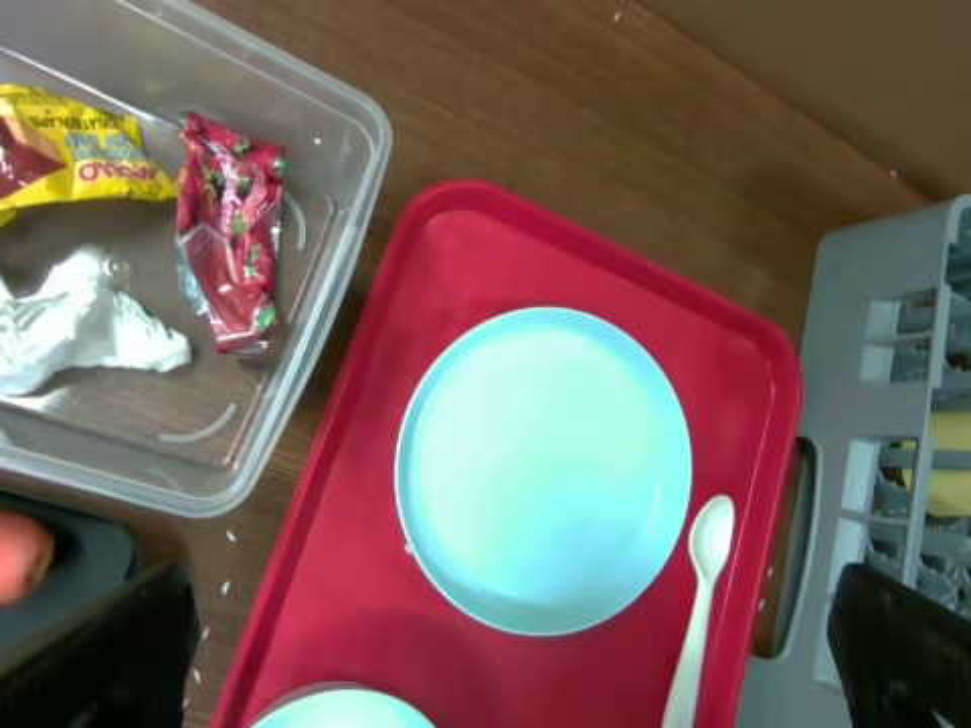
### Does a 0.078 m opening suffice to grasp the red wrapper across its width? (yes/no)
yes

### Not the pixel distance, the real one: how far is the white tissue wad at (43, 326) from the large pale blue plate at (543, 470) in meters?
0.263

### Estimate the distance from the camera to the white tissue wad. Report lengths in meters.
0.295

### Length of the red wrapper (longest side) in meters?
0.110

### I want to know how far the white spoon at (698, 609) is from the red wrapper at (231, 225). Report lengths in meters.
0.354

